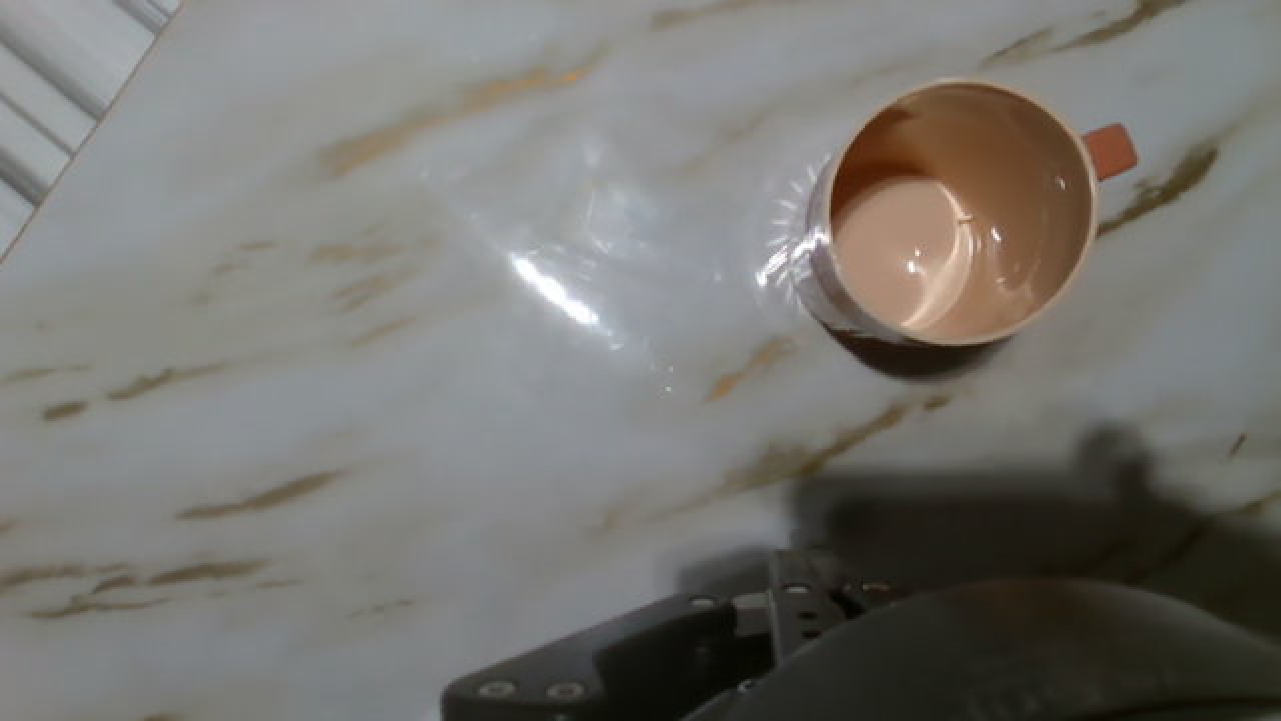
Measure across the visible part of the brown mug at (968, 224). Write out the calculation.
True size ≈ 8.3 cm
Endpoints: (820, 176), (1081, 261)
Size in the image = sqrt((1081 - 820)^2 + (261 - 176)^2) = 274 px
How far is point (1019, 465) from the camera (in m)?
0.379
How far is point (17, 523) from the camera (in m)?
0.386
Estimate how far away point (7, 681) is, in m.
0.385
